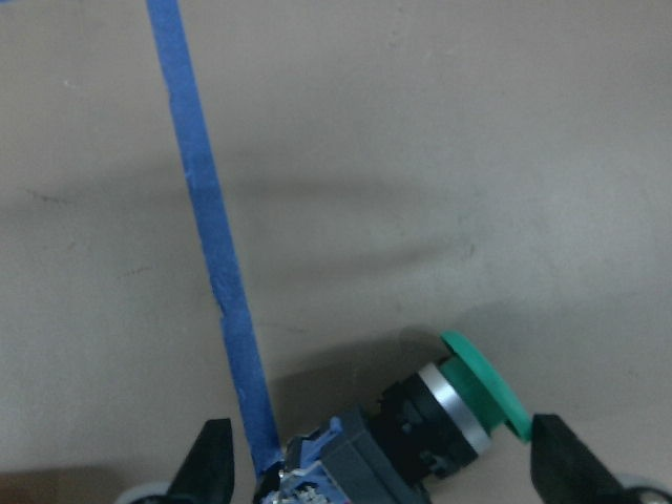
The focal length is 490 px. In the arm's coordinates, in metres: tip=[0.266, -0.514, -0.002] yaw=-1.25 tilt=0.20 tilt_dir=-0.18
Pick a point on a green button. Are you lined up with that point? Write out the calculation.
Green button: at (420, 419)
Going straight down, the gripper lands at: (376, 428)
Error right in the image ≈ 0.011 m
Error up in the image ≈ 0.007 m
Image right, in the arm's axes = (cos(yaw), sin(yaw)) = (cos(-1.25), sin(-1.25)) = (0.315, -0.949)
Image up, in the arm's axes = (-sin(yaw), cos(yaw)) = (0.949, 0.315)
Move = error right × image right + error up × image up = 0.011 × (0.315, -0.949) + 0.007 × (0.949, 0.315) = (0.010, -0.008) m
New position = tip + move = (0.266, -0.514) + (0.010, -0.008) = (0.276, -0.522) m
Distance to move = √(0.010² + (-0.008)²) = 0.013 m
Lined up (within 0.02 m)? 0.013 < 0.02, so yes
